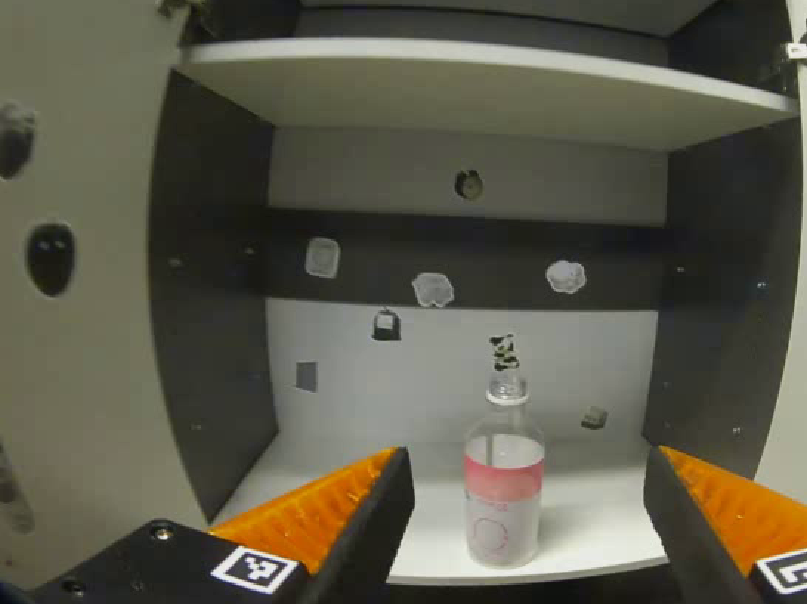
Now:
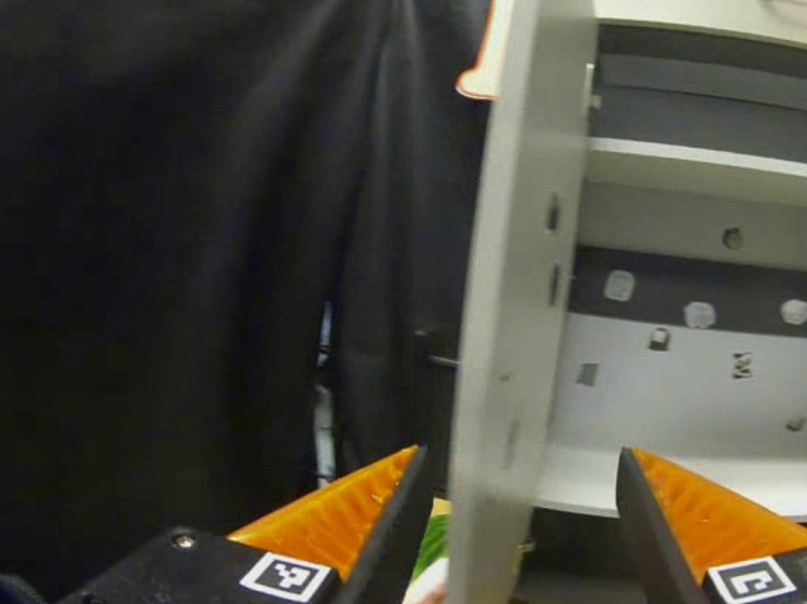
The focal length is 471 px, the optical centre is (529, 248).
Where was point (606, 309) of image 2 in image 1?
[312, 290]
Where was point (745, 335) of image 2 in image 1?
[502, 313]
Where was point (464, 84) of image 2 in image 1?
hidden
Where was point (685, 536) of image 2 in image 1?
on the gripper
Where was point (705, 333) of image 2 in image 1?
[447, 313]
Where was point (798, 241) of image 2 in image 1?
[560, 185]
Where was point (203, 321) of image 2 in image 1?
out of view
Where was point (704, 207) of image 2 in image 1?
[425, 147]
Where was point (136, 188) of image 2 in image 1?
out of view
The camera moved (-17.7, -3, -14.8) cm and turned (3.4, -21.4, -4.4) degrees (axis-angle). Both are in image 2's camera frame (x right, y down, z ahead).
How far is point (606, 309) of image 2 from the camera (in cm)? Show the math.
In image 1: (312, 290)
Lens distortion: too large to triangulate
Depth ≈ 72.2 cm
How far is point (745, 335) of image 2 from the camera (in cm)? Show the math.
In image 1: (502, 313)
Lens distortion: too large to triangulate
Depth ≈ 67.0 cm
